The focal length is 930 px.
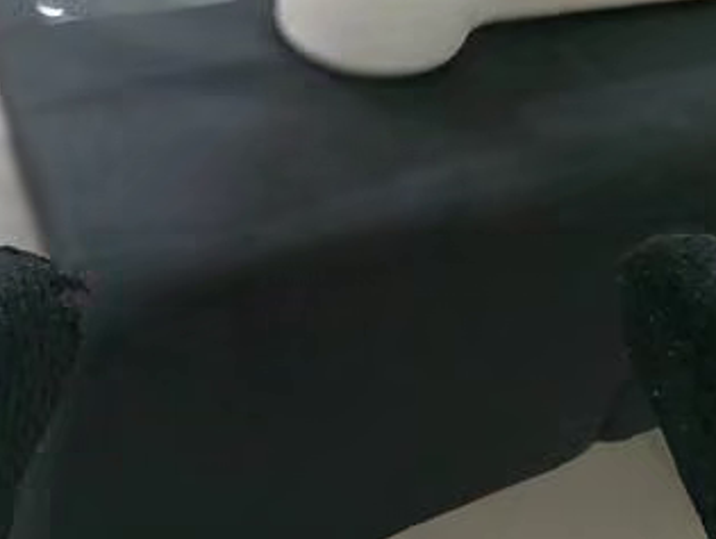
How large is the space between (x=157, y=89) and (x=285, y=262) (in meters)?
0.06

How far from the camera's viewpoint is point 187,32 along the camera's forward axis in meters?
0.24

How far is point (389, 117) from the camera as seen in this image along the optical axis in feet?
0.73

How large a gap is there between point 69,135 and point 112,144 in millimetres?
10

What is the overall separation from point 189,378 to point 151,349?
1.4 cm

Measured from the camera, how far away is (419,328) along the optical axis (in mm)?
220

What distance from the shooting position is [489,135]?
223 millimetres

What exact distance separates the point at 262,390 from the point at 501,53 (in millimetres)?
112

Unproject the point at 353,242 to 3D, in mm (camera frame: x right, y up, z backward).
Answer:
(-2, 5, -194)

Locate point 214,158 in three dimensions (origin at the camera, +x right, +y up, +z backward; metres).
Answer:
(-0.033, 0.025, -0.206)

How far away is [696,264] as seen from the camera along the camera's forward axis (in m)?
0.09

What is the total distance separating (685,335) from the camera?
9.2 centimetres

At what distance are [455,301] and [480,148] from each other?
3.6 centimetres

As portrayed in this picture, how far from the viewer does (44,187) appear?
0.20 m

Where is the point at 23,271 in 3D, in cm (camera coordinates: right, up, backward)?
(-3.3, 0.0, -8.8)

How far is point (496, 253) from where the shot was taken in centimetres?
21.6

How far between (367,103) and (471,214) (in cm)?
4.3

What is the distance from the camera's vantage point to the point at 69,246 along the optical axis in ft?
0.60
